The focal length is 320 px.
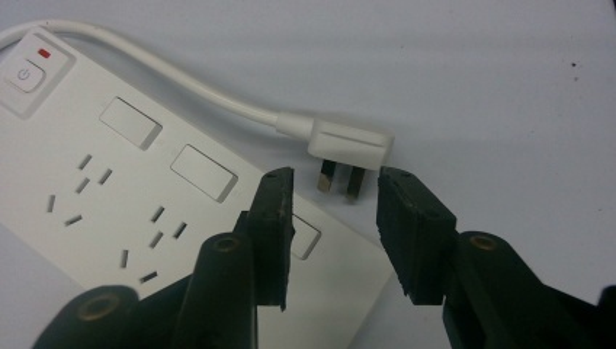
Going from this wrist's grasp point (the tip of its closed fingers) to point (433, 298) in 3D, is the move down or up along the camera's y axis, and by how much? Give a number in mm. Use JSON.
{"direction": "down", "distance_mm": 24}

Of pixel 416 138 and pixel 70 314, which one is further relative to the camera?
pixel 416 138

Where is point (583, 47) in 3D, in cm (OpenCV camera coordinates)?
(15.1, -6.9, 17.2)

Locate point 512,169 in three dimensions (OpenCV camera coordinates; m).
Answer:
(0.105, -0.002, 0.161)

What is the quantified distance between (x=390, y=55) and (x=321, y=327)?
142 mm

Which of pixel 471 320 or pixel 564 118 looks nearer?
pixel 471 320

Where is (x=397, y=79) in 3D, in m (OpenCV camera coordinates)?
(0.049, -0.052, 0.172)

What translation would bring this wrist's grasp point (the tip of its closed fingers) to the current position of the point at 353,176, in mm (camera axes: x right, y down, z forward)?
(14, -5, 41)

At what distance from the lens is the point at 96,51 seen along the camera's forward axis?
0.178 m

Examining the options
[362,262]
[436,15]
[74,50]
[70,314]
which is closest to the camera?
[70,314]

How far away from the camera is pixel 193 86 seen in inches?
5.98

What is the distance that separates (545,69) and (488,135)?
2.00 inches

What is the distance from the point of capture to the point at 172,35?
0.597 ft

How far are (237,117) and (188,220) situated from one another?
0.062 metres

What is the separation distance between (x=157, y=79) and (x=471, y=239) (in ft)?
0.569

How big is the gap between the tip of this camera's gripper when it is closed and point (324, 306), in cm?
5.1

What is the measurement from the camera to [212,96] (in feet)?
0.492

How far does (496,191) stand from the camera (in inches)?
6.26

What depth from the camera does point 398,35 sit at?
0.177 m

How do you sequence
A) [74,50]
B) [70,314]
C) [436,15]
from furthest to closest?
1. [436,15]
2. [74,50]
3. [70,314]

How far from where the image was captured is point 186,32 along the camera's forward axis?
182 mm

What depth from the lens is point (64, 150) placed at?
14.6 cm

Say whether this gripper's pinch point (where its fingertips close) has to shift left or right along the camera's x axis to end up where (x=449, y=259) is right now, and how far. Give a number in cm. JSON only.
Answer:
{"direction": "right", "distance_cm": 2.4}

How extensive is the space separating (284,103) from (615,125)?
0.568 feet

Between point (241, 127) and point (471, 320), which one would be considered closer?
point (471, 320)

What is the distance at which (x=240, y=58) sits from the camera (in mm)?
178

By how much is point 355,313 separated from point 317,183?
0.058 metres
